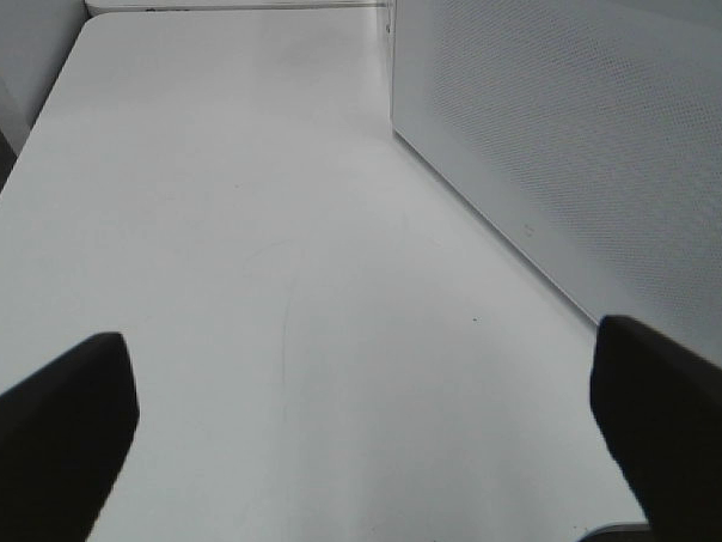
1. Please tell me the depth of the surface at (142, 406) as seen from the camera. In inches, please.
15.0
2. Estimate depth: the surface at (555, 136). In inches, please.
14.0
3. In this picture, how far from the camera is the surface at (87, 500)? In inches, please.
4.1
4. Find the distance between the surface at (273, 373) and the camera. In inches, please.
15.5
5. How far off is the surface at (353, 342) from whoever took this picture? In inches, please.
16.0
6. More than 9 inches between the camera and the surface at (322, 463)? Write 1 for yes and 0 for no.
1
